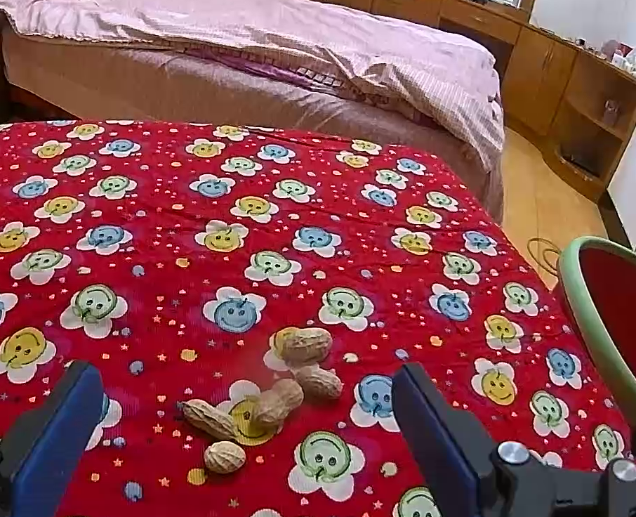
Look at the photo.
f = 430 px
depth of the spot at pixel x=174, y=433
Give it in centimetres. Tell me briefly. The camera sees the spot at pixel x=174, y=433 at a depth of 19.0 centimetres.
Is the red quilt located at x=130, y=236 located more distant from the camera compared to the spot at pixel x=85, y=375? yes
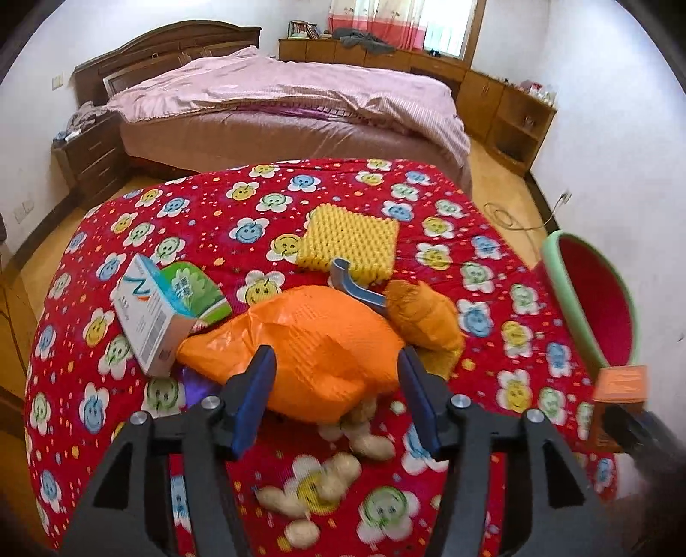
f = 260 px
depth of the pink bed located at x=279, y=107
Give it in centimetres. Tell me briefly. The camera sees the pink bed located at x=279, y=107 at a depth of 79.9 centimetres.
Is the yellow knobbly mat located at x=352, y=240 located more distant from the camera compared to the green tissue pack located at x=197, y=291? yes
